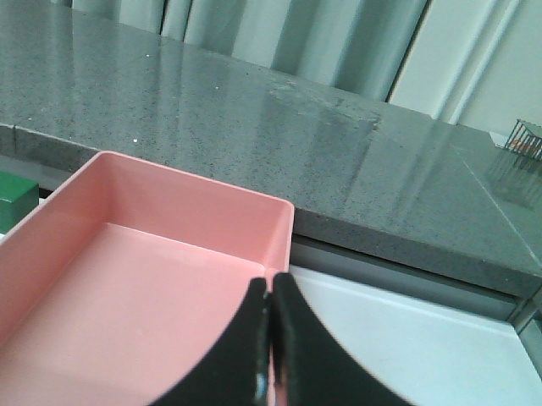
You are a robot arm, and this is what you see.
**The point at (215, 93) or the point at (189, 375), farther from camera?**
the point at (215, 93)

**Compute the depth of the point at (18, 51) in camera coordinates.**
approximately 0.706 m

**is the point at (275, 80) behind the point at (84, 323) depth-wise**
yep

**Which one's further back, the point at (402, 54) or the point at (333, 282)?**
the point at (402, 54)

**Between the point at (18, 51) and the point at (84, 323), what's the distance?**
approximately 0.532 m

